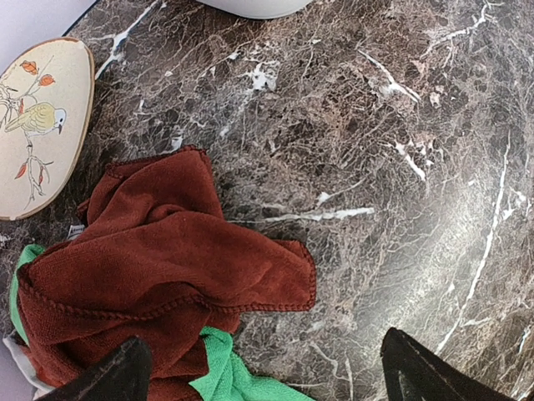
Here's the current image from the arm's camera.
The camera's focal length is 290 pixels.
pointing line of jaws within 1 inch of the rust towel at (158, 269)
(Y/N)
N
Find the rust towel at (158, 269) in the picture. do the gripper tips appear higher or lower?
lower
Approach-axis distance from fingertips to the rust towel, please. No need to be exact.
~2 inches
